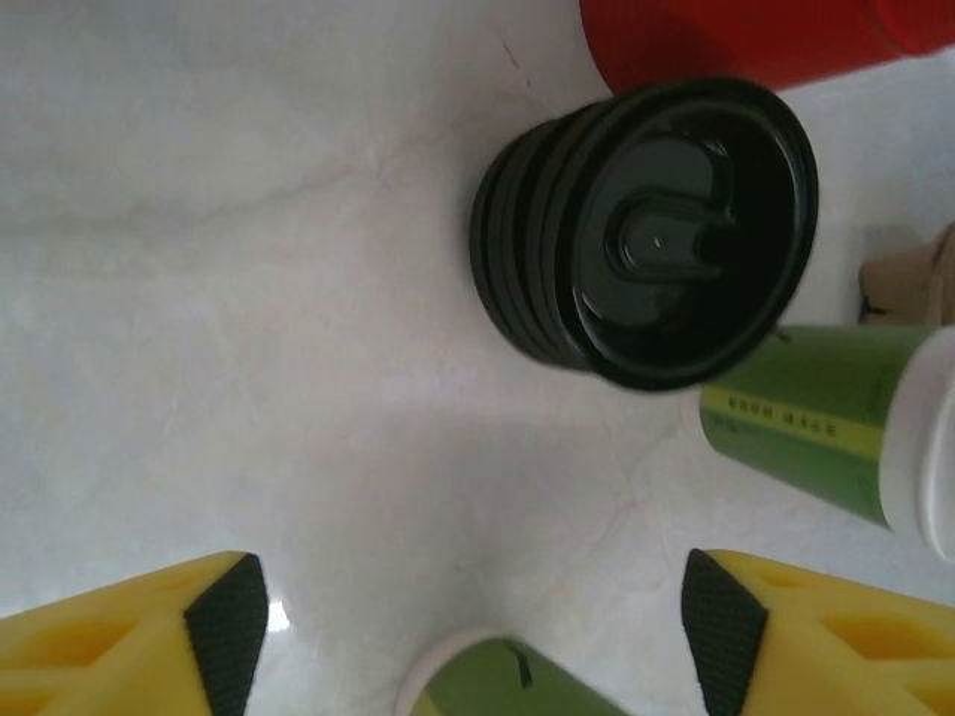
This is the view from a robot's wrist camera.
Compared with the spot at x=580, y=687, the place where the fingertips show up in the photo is higher.
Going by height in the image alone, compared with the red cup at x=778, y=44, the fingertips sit lower.
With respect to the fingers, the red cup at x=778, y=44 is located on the right.
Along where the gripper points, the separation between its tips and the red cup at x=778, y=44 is 0.134 meters.
